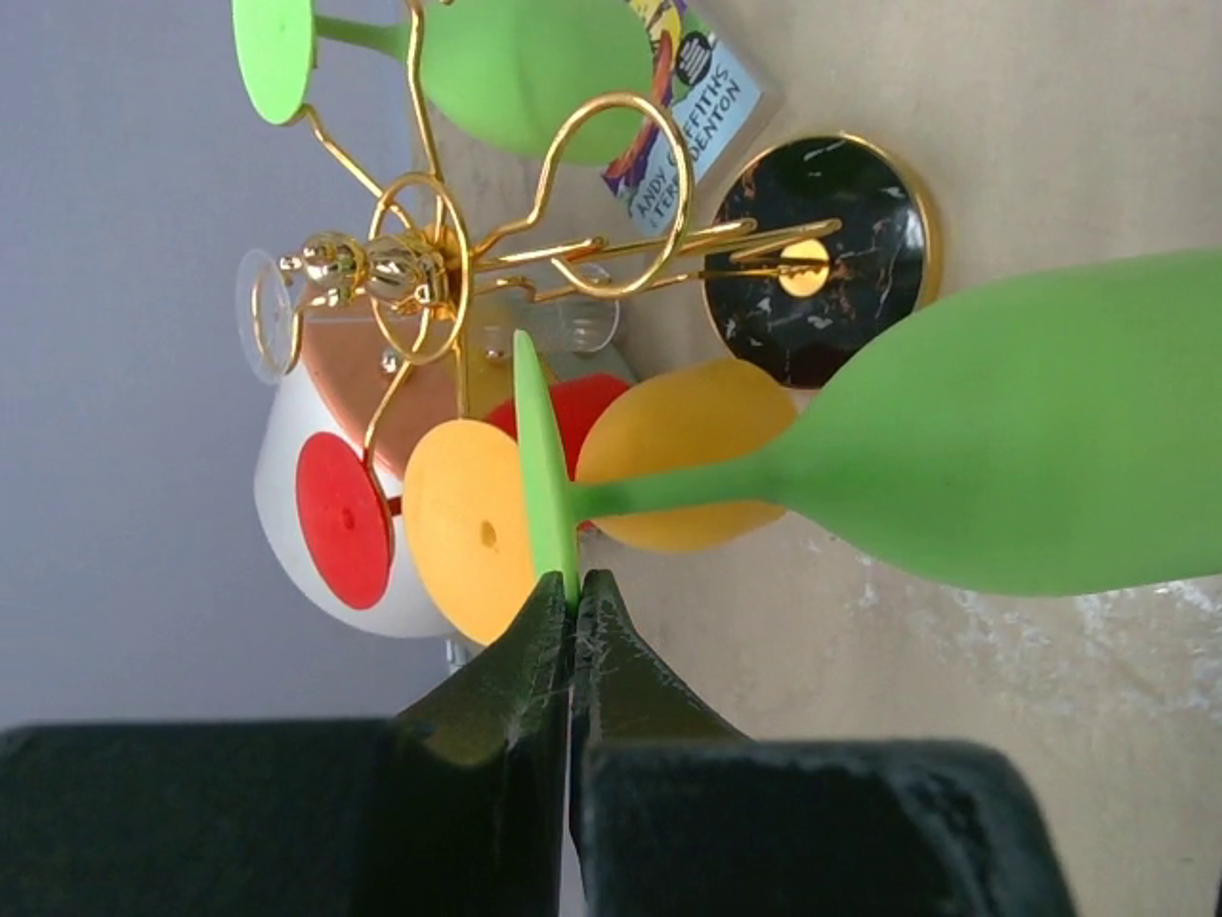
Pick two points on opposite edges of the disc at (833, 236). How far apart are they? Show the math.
Real size: about 15.3 cm
Endpoints: (716, 330), (909, 177)
Apparent size = sqrt((909 - 716)^2 + (330 - 177)^2) = 246 px
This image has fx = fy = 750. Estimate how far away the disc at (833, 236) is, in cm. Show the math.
Distance = focal length * real size / apparent size = 750 * 15.3 / 246 = 46.6 cm
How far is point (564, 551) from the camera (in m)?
0.14
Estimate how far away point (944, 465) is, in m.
0.15
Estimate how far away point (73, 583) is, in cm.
61.2
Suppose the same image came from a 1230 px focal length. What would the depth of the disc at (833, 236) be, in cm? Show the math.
Distance = focal length * real size / apparent size = 1230 * 15.3 / 246 = 76.5 cm
